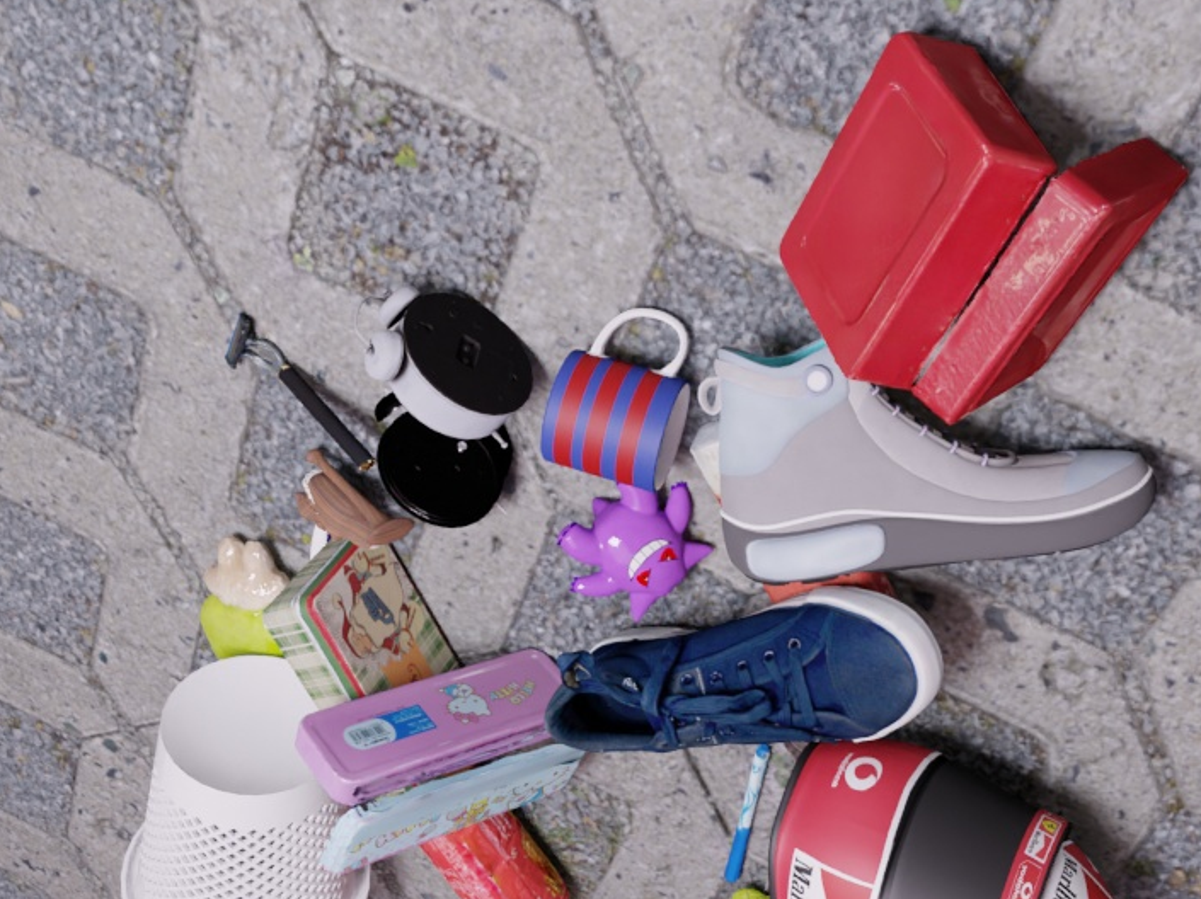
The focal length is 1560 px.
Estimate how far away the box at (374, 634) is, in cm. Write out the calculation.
Edge pixels: (325, 544), (406, 685)
True size across the line of sight ~ 12.0 cm
Size in the image = sqrt((406 - 325)**2 + (685 - 544)**2) = 163 px
Distance from the camera = focal length * true size / size in the image = 1560 * 12.0 / 163 = 114.8 cm
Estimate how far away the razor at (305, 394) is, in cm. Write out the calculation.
Edge pixels: (233, 324), (366, 470)
True size across the line of sight ~ 13.7 cm
Size in the image = sqrt((366 - 233)**2 + (470 - 324)**2) = 197 px
Distance from the camera = focal length * true size / size in the image = 1560 * 13.7 / 197 = 108.5 cm
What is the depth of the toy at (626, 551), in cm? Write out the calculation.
Edge pixels: (574, 593), (687, 483)
True size across the line of sight ~ 10.6 cm
Size in the image = sqrt((687 - 574)**2 + (593 - 483)**2) = 158 px
Distance from the camera = focal length * true size / size in the image = 1560 * 10.6 / 158 = 104.7 cm
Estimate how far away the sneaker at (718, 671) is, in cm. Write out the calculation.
Edge pixels: (560, 676), (941, 656)
True size across the line of sight ~ 24.8 cm
Size in the image = sqrt((941 - 560)**2 + (676 - 656)**2) = 382 px
Distance from the camera = focal length * true size / size in the image = 1560 * 24.8 / 382 = 101.3 cm
